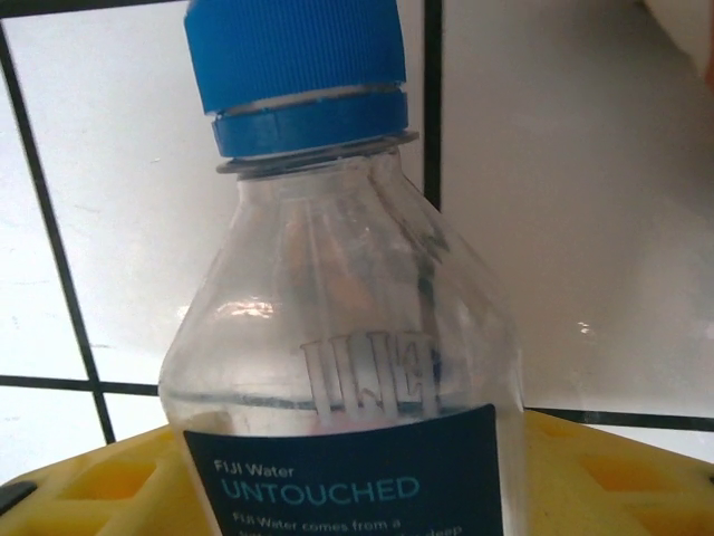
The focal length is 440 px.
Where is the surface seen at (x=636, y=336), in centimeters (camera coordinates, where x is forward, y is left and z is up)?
(10.0, -6.4, -1.5)

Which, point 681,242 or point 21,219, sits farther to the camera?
point 21,219

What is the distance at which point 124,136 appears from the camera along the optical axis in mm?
104

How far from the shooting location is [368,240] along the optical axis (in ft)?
0.23

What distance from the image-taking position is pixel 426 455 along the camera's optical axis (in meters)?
0.06

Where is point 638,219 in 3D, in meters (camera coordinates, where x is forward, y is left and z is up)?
(0.092, -0.059, 0.011)

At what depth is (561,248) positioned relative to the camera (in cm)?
9.6

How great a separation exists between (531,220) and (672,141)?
30mm

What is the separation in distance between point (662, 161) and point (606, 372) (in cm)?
4.9

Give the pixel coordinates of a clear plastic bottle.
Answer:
(335, 335)

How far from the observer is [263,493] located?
60 mm

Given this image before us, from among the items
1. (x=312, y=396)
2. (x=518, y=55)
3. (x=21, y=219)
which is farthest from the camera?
(x=21, y=219)

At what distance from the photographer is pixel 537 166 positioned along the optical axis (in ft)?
0.30

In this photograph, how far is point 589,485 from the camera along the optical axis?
0.198 ft

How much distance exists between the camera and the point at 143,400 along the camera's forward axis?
131mm

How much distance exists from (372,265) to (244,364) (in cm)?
2.4

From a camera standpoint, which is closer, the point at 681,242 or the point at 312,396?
the point at 312,396

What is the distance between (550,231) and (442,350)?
47 mm
